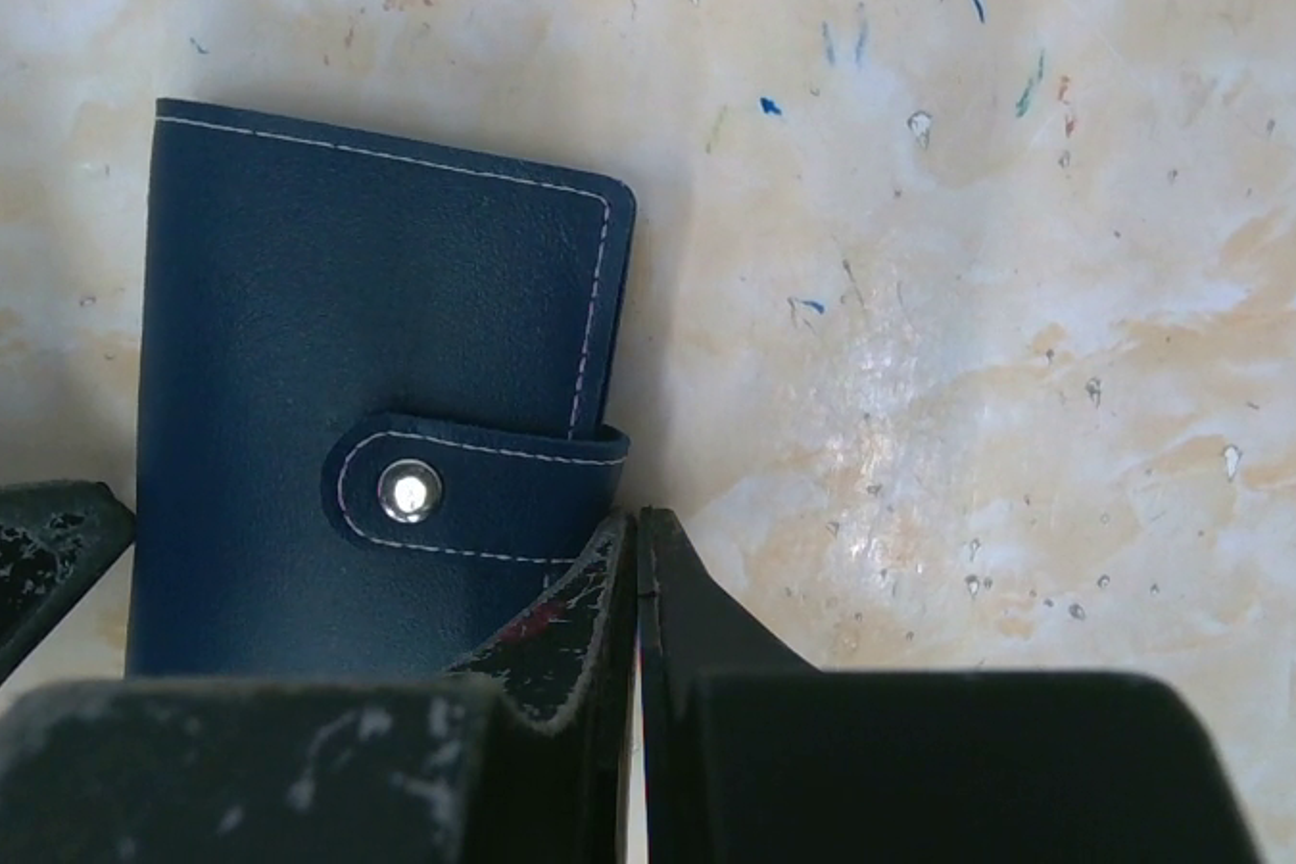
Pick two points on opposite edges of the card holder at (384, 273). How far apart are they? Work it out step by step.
Real span ~ 7.5 cm
Opposite edges: (140, 386), (604, 408)
Span in the image = sqrt((604 - 140)**2 + (408 - 386)**2) = 465 px
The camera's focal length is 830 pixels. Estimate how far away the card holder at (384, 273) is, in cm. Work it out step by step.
Depth = focal length * real span / span in the image = 830 * 7.5 / 465 = 13.4 cm
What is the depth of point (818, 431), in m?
0.150
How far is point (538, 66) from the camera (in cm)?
13.8
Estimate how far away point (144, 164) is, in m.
0.140
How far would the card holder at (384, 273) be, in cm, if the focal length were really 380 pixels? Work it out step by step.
Depth = focal length * real span / span in the image = 380 * 7.5 / 465 = 6.1 cm
